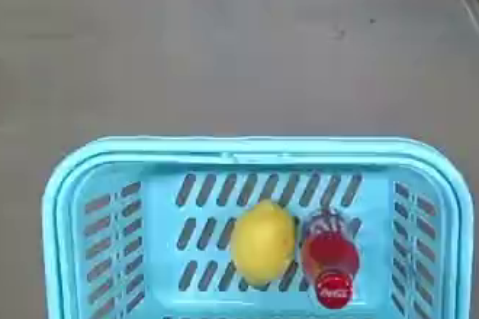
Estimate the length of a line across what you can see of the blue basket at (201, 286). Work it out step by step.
True size ≈ 31.9 cm
Opposite edges: (47, 286), (469, 286)
Size in pixels = 469 - 47 = 422 px
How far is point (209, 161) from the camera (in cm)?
41.3
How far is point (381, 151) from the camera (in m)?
0.406
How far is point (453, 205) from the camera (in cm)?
41.3
